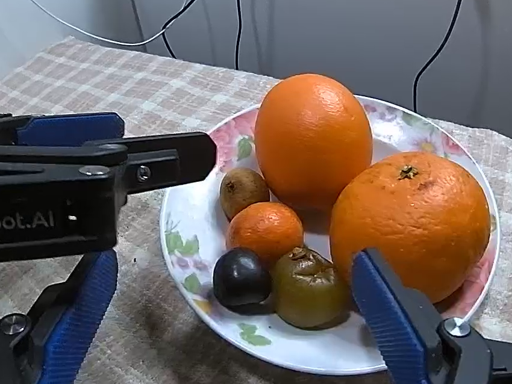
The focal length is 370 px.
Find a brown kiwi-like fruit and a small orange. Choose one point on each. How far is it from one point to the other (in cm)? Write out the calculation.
Brown kiwi-like fruit: at (244, 187), depth ~ 19.4 cm
Small orange: at (267, 228), depth ~ 16.6 cm
Offset in the image plane ~ 1.9 cm
Depth offset = 19.4 - 16.6 = 2.8 cm
Distance = sqrt(offset in the image plane**2 + depth offset**2) = sqrt(1.9**2 + 2.8**2) = 3.4 cm
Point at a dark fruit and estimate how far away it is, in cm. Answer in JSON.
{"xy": [240, 277], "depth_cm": 14.7}
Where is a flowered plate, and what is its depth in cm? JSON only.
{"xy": [193, 222], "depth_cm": 19.1}
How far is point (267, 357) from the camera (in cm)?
12.6
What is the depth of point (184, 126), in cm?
29.4
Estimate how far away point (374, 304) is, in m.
0.10
